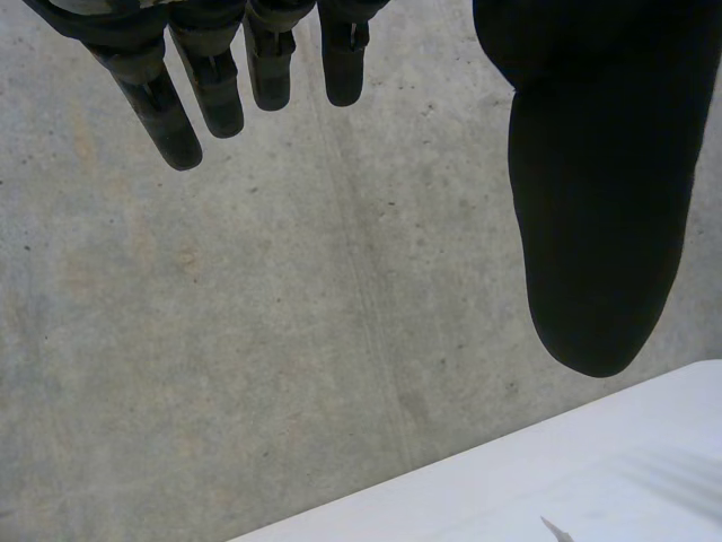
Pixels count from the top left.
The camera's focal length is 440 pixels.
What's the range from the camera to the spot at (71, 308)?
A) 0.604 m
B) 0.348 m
A)
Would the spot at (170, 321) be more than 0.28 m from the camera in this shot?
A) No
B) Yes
B)
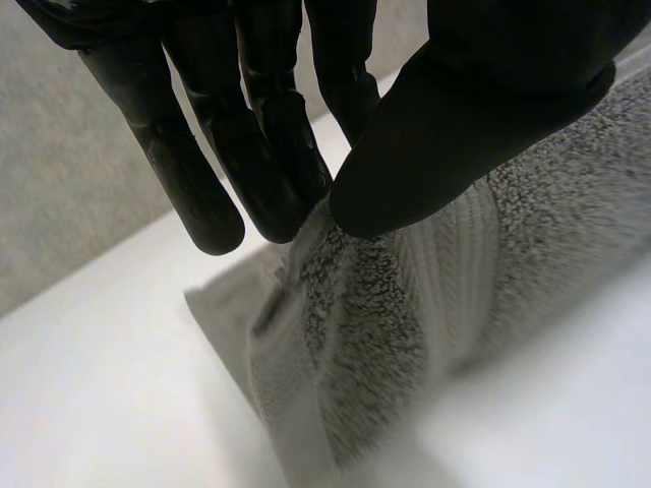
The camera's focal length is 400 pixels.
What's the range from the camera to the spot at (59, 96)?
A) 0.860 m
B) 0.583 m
B)
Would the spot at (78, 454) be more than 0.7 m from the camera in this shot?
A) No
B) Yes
A)
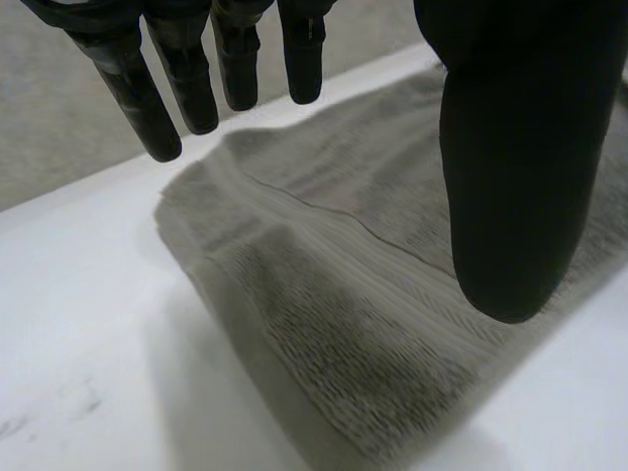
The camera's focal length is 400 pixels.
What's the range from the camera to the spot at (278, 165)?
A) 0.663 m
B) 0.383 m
B)
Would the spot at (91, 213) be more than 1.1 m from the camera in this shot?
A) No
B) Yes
A)
